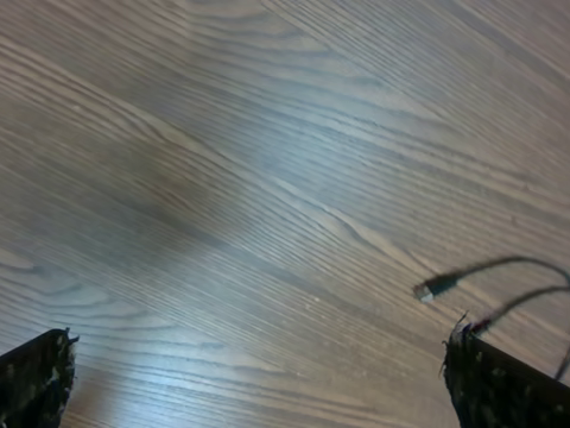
As for the spot at (x=435, y=347) and the spot at (x=194, y=153), the farther away is the spot at (x=435, y=347).
The spot at (x=233, y=235) and the spot at (x=271, y=268) are 4.7cm apart.
The spot at (x=108, y=214) is at a depth of 32.6cm.
Along the camera's viewing axis, the spot at (x=495, y=130) is 37.7cm out.
Looking through the camera, the spot at (x=271, y=268) is about 36.2cm away.
The spot at (x=544, y=189) has a depth from the camera of 39.8cm.
The estimated distance from the spot at (x=108, y=214) to the spot at (x=435, y=347) is 34.9cm.
The spot at (x=233, y=235) sits 35.0cm from the camera.
